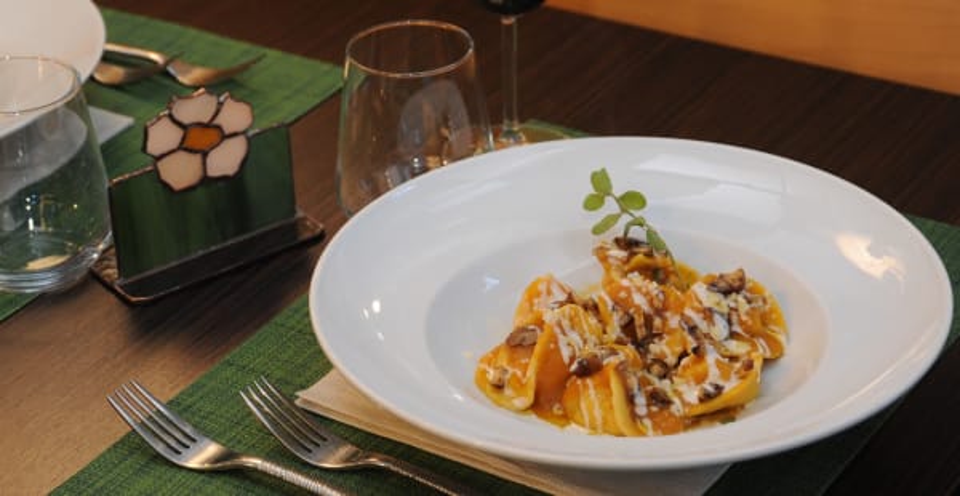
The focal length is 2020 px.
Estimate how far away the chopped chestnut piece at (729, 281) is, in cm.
104.2
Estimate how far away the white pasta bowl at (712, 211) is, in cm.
106.5
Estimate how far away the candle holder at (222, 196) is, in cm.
116.4
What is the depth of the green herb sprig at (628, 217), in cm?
109.4
